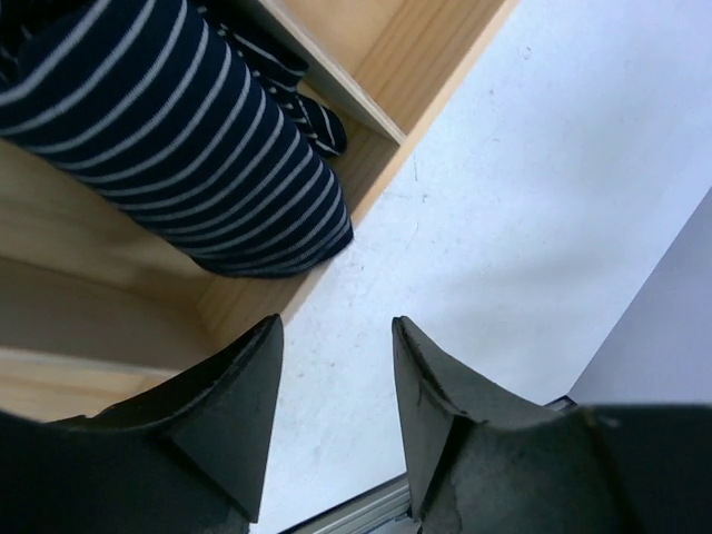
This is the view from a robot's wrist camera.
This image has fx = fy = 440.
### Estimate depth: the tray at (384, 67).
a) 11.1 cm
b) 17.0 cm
b) 17.0 cm

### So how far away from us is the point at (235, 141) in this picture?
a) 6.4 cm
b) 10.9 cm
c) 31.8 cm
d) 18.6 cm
b) 10.9 cm

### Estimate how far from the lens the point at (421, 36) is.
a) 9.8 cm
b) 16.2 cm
b) 16.2 cm

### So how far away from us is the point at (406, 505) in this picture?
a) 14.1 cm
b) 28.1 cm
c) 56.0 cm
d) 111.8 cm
c) 56.0 cm

